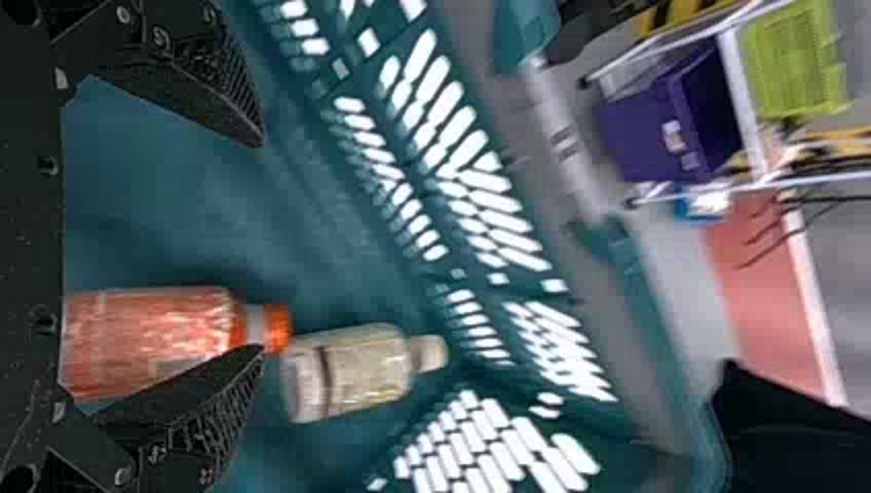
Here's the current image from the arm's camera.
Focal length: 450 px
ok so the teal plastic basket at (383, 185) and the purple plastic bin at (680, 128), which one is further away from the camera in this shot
I think the purple plastic bin.

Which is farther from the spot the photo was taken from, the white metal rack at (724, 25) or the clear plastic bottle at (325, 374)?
The farther one is the white metal rack.

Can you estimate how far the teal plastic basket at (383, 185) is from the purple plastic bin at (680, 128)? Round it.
About 138 cm.

